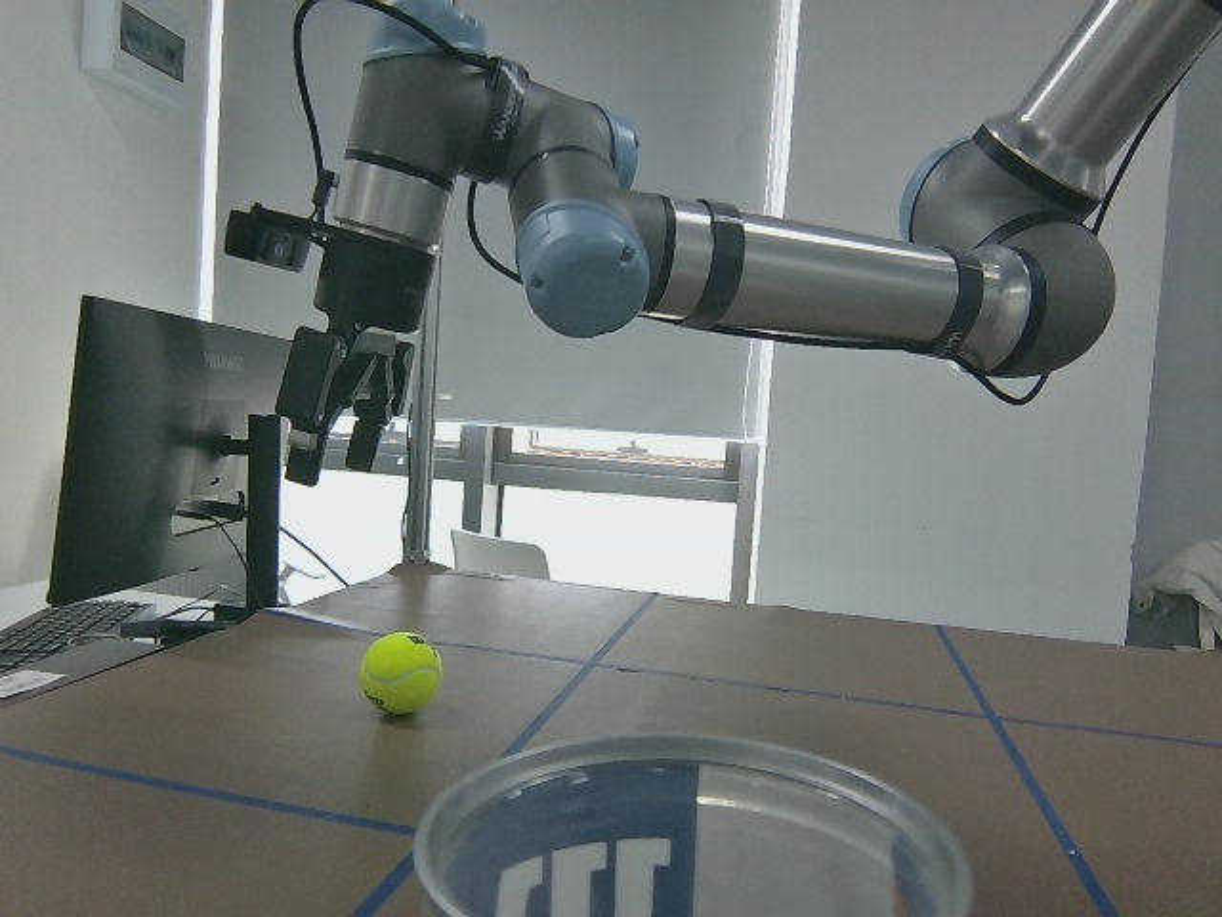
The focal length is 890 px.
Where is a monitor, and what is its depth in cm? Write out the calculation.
Location: (167, 386)
Edges: (160, 580), (190, 318)
Span in the image = √((190 - 160)² + (580 - 318)²) = 264 px
Actual span ≈ 31.7 cm
Depth = focal length × actual span / span in the image = 890 × 31.7 / 264 = 106.9 cm
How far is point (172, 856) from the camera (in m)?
0.503
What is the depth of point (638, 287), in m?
0.570
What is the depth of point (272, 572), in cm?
114.6
